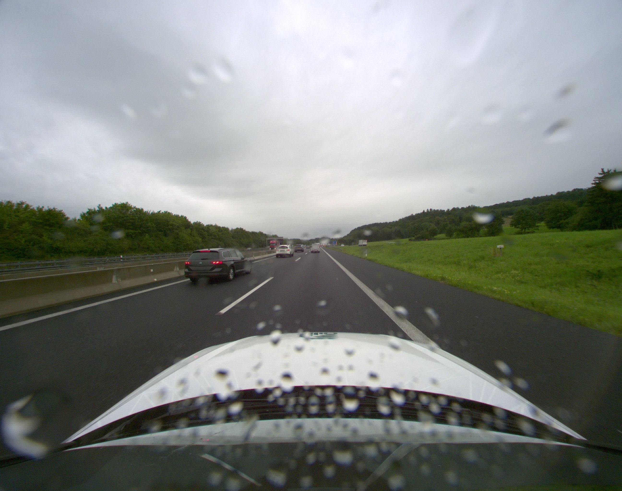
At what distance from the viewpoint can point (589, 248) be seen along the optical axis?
10253 millimetres

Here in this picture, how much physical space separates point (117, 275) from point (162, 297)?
285 cm

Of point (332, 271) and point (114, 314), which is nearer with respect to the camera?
point (114, 314)

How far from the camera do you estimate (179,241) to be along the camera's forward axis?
75.6 meters

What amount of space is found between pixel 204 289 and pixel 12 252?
2045 inches

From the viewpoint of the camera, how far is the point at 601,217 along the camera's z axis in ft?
157

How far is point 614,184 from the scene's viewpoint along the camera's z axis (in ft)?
155

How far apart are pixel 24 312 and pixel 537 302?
12302mm

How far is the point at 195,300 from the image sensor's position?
22.0 feet

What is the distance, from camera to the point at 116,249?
172 ft

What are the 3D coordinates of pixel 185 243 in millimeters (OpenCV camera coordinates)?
(-41903, -23, 74960)

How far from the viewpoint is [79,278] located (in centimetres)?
706

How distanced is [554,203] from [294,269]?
106577mm

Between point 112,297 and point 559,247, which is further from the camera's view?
point 559,247

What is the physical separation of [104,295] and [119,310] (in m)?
2.85

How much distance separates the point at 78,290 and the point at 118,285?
1.34 m

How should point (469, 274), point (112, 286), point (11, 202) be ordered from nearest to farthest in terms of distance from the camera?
point (112, 286)
point (469, 274)
point (11, 202)

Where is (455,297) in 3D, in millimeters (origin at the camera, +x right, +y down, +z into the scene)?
(3943, 1476, 6553)

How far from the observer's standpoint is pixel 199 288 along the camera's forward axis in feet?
28.3

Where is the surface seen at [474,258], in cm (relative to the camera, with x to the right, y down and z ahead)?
(956, 85, 1403)

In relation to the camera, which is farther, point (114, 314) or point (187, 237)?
point (187, 237)

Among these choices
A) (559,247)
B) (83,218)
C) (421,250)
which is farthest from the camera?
(83,218)

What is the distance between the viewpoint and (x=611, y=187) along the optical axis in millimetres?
46445
